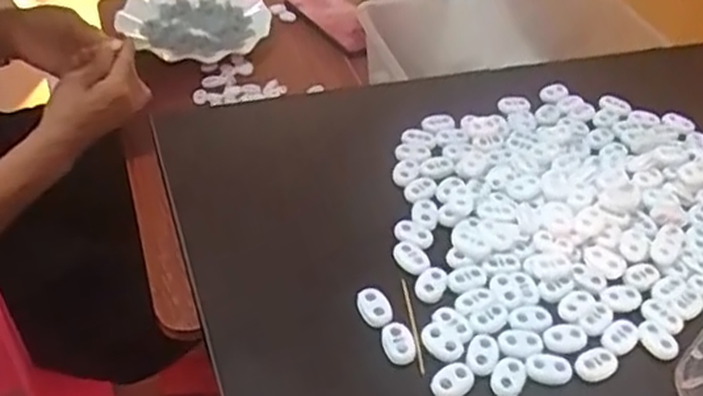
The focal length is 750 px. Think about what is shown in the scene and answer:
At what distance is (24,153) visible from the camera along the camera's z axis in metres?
0.726

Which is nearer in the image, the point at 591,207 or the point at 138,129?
the point at 591,207

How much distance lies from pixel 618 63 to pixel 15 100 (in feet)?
2.527

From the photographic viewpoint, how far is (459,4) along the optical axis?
82.4 centimetres

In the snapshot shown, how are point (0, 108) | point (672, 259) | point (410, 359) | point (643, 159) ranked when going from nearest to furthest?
point (410, 359) → point (672, 259) → point (643, 159) → point (0, 108)

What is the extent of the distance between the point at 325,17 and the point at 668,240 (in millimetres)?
693

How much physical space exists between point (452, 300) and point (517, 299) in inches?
1.32

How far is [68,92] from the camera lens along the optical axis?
29.72 inches

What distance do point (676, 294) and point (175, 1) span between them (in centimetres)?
81.3

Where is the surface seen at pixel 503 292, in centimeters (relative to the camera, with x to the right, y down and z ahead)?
(8.1, 5.0, 39.6)

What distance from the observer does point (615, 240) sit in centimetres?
42.2

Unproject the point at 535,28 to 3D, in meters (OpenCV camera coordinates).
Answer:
(0.209, -0.193, 0.852)

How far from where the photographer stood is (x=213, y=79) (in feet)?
3.018

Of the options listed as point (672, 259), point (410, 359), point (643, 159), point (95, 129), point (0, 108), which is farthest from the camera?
point (0, 108)

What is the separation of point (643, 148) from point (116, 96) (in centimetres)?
52.1

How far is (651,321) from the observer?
390 millimetres

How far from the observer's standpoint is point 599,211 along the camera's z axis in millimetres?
433

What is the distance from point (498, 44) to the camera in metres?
0.855

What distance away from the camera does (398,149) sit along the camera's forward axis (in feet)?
1.551

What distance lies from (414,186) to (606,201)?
0.370ft

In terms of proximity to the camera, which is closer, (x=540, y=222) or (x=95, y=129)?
(x=540, y=222)

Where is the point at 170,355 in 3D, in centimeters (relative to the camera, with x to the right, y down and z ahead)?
(-21.8, 19.0, 90.2)

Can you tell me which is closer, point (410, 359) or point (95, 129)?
point (410, 359)
